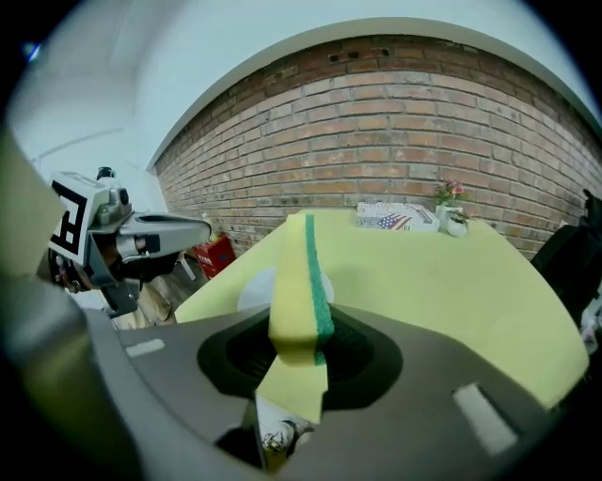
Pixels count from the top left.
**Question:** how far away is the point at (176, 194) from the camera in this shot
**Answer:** 121.3 cm

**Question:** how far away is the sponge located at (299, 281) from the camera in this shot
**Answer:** 9.4 cm

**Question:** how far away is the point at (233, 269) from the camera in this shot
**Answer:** 30.3 cm

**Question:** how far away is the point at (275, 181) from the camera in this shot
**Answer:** 66.4 cm

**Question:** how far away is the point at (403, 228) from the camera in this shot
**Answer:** 36.0 cm

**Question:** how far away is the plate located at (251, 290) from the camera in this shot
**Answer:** 22.6 cm

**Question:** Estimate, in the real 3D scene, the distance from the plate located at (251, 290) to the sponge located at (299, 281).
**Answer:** 16.8 cm

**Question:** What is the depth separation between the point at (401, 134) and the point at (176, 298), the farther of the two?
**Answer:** 77.3 cm

